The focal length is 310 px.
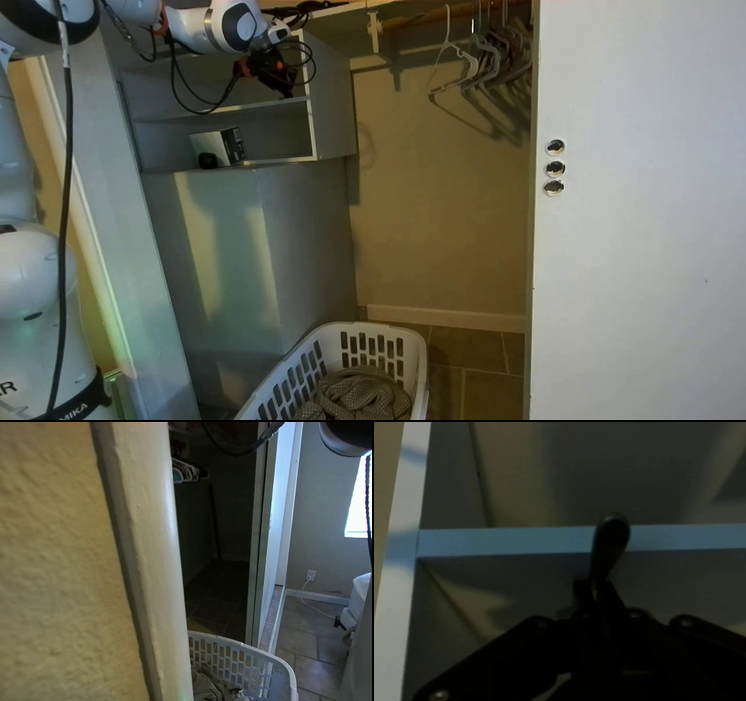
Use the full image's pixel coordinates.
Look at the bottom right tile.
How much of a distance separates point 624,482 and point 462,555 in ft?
1.022

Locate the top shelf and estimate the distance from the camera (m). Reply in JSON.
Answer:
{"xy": [502, 540], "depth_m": 0.131}

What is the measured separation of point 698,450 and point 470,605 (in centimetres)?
30.9

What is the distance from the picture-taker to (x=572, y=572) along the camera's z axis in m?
0.150

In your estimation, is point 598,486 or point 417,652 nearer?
point 417,652

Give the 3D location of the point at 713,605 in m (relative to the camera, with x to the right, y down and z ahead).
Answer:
(0.098, 0.029, 0.209)

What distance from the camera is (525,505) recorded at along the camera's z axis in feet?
1.375

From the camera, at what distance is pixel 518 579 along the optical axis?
0.152 m

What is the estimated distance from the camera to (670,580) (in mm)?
167

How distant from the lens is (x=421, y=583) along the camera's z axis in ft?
0.419

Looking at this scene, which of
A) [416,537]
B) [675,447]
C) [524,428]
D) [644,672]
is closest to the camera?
[644,672]

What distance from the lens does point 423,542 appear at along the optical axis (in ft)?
0.416

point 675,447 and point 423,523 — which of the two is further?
point 675,447

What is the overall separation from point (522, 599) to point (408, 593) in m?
0.068

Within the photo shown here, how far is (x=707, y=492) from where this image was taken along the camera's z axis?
17.26 inches

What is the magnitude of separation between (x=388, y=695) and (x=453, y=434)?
178 mm

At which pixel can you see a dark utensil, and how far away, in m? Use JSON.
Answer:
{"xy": [610, 533], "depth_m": 0.106}

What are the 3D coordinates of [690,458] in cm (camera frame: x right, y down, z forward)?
(14.8, -11.8, 36.7)

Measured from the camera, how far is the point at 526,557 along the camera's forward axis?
0.438 ft
